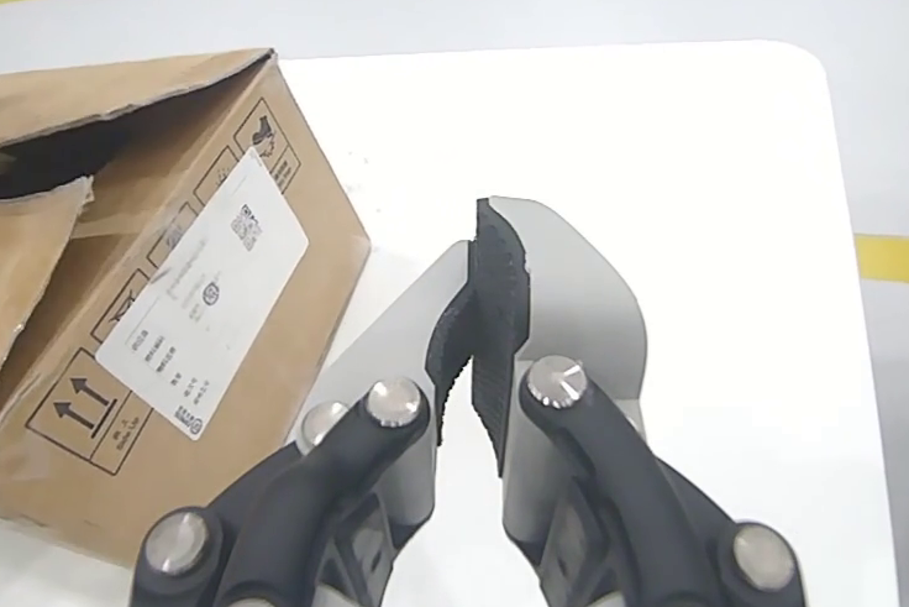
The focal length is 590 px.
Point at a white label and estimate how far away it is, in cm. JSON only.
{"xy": [189, 329], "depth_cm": 27.8}
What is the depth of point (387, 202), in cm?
46.2
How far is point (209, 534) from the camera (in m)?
0.070
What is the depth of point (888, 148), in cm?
116.2
